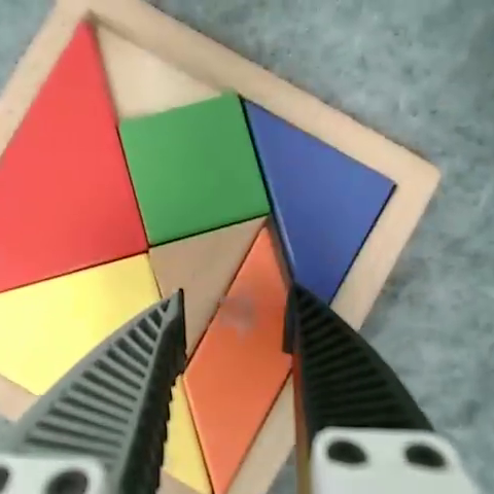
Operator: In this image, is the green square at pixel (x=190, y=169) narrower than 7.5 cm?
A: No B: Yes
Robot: B
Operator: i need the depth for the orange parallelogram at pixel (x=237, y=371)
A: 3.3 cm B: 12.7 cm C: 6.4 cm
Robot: B
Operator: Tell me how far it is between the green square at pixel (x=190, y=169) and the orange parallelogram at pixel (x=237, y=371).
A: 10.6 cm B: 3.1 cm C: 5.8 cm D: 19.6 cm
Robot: C
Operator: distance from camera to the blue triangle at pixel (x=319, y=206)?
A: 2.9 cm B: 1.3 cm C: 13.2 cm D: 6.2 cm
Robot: C
